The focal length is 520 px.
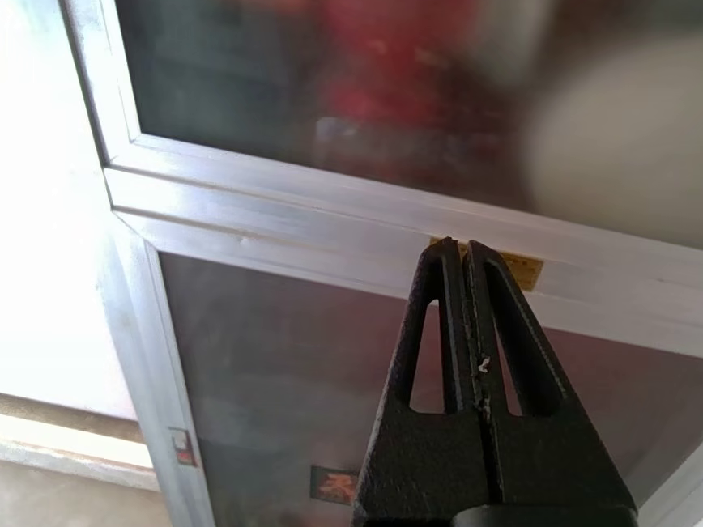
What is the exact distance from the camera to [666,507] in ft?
1.696

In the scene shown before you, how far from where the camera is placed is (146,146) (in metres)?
0.386

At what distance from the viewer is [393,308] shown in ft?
1.366

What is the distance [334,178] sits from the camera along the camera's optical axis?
1.199 ft

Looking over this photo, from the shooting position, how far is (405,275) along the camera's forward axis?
0.390 meters

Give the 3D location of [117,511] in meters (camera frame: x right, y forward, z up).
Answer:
(-0.462, 1.093, -0.494)

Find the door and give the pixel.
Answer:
(317, 69)

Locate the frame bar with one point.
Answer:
(286,215)

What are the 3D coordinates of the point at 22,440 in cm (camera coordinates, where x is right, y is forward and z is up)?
(-66.6, 114.4, -36.2)

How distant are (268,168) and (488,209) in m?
0.153

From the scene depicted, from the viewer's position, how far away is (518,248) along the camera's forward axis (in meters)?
0.354

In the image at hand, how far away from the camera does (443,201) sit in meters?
0.354

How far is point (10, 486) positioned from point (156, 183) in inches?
41.42

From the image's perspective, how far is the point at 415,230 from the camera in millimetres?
366
